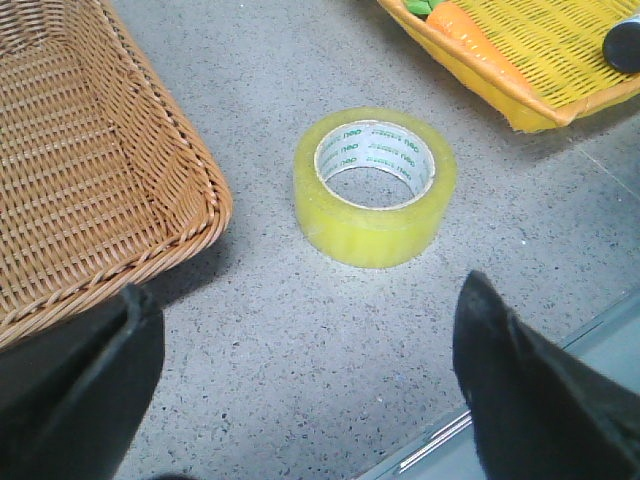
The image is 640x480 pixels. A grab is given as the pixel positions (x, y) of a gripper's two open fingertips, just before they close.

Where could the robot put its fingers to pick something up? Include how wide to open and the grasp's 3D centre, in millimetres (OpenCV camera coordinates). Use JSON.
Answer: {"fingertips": [[403, 195], [462, 205]], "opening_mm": 42, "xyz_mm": [80, -12, 351]}

